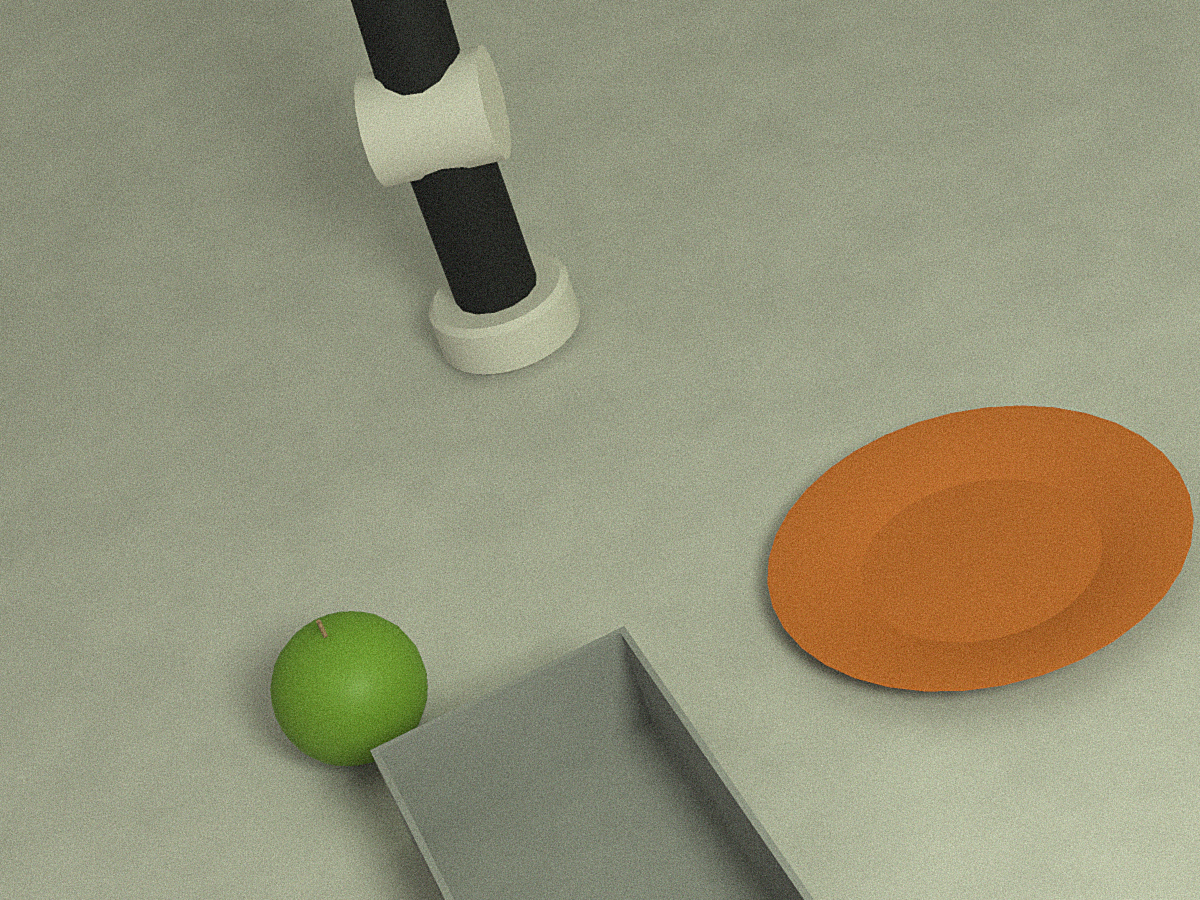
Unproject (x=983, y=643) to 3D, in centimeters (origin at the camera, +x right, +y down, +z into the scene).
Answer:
(18.3, 9.2, 116.6)

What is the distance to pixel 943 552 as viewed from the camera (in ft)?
4.025

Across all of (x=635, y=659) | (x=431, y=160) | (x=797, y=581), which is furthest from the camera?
(x=431, y=160)

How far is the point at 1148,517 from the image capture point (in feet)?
3.917

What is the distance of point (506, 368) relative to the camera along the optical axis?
1.459 meters

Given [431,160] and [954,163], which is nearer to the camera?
[431,160]

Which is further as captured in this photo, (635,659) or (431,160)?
(431,160)

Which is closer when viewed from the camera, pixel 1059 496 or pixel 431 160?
pixel 1059 496

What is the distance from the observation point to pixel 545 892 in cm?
112.0

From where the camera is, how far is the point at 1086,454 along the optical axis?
48.99 inches

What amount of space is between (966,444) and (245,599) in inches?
16.02

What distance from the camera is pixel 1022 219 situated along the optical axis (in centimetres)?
144.5

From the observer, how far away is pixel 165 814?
1.238m

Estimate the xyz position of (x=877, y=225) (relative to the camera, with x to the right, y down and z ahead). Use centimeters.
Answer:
(16.8, -13.6, 148.2)

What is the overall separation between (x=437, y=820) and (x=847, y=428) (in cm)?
32.8

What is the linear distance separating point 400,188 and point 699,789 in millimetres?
661

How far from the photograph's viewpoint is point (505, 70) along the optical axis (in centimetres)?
177.3

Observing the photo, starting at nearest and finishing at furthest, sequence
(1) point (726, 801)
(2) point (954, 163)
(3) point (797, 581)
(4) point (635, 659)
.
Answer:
(1) point (726, 801)
(4) point (635, 659)
(3) point (797, 581)
(2) point (954, 163)

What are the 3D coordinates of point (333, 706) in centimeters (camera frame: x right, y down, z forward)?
(-12.9, 12.4, 118.1)

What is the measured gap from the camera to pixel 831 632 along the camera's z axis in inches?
46.86

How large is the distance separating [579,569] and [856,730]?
211 mm

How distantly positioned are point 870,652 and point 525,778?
0.177 metres

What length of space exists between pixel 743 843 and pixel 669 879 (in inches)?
1.68
